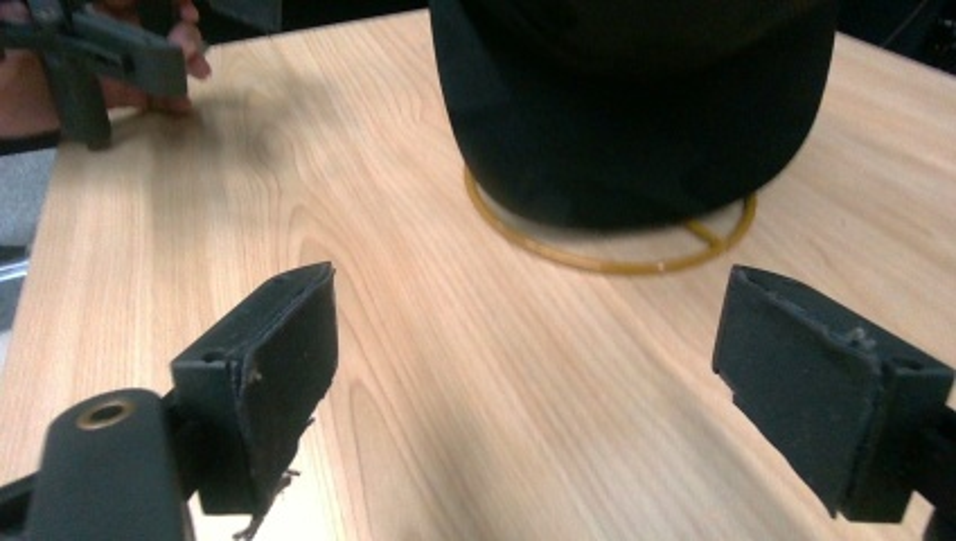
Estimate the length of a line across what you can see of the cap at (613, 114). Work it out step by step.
True size ≈ 17.5 cm
Opposite edges: (449, 114), (815, 114)
Apparent size = 815 - 449 = 366 px
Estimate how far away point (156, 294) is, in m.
0.22
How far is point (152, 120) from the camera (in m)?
0.33
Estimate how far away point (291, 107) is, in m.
0.34
